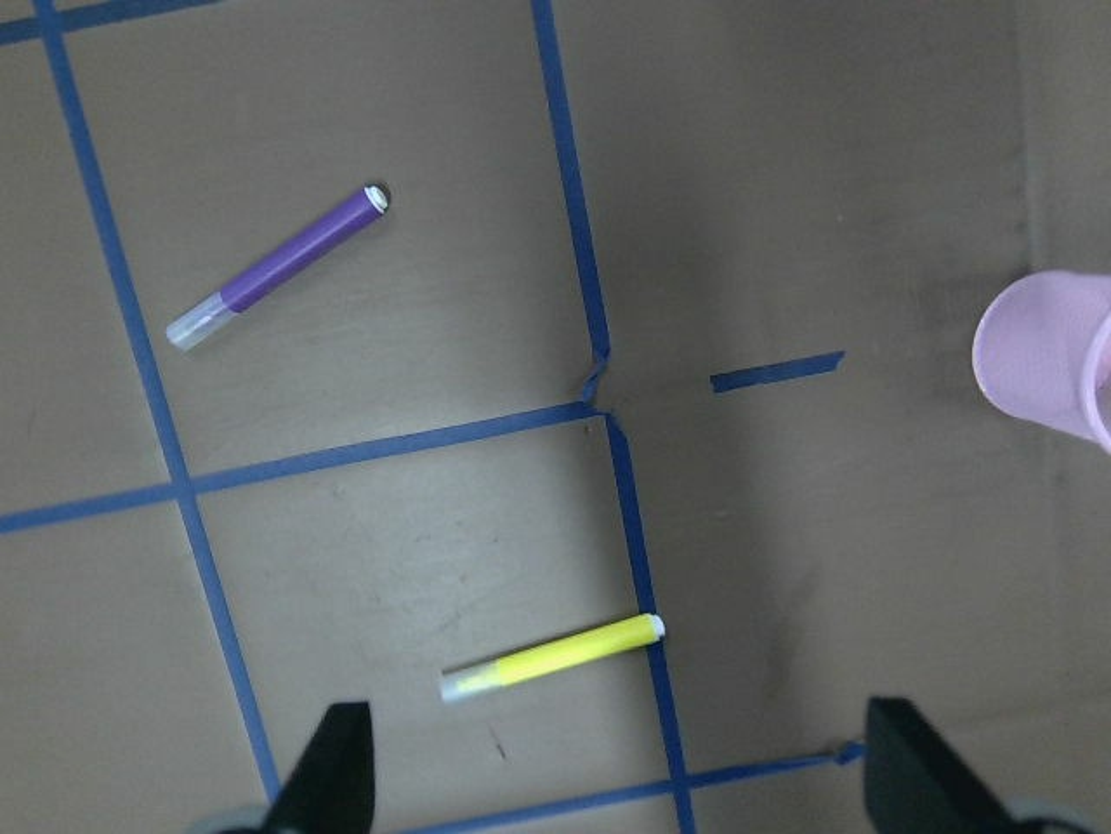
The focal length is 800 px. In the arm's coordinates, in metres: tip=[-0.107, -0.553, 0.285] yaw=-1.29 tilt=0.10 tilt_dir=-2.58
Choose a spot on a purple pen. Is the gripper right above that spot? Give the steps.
Purple pen: at (368, 204)
Where the gripper would land: (568, 421)
Offset right in the image ≈ -0.100 m
Offset up in the image ≈ 0.116 m
Image right, in the arm's axes = (cos(yaw), sin(yaw)) = (cos(-1.29), sin(-1.29)) = (0.277, -0.961)
Image up, in the arm's axes = (-sin(yaw), cos(yaw)) = (0.961, 0.277)
Move = offset right × image right + offset up × image up = -0.100 × (0.277, -0.961) + 0.116 × (0.961, 0.277) = (0.084, 0.128) m
New position = tip + move = (-0.107, -0.553) + (0.084, 0.128) = (-0.023, -0.425) m
Length of the move = √(0.084² + 0.128²) = 0.153 m
Lined up (within 0.02 m)? 0.153 ≥ 0.02, so no
